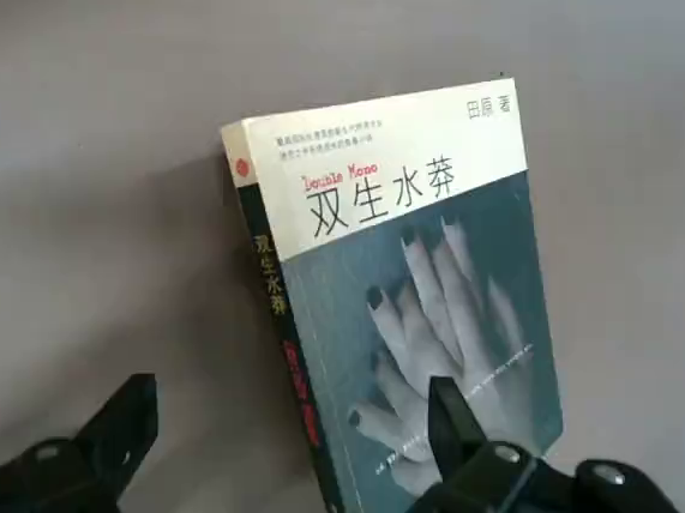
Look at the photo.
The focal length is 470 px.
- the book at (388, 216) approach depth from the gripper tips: 4.7 centimetres
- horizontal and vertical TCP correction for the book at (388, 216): right by 3.6 centimetres, then up by 5.2 centimetres
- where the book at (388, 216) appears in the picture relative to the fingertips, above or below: above
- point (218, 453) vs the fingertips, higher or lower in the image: lower
